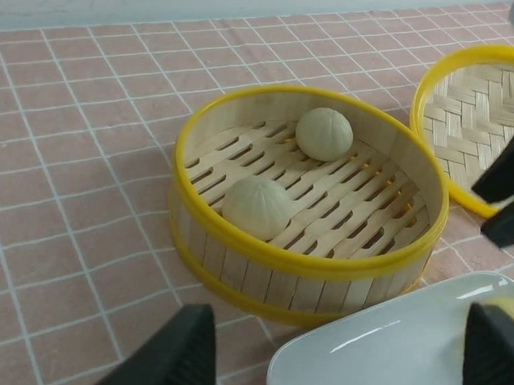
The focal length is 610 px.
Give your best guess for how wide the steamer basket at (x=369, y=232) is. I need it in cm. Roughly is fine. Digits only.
19

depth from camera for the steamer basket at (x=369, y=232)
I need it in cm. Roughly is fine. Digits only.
49

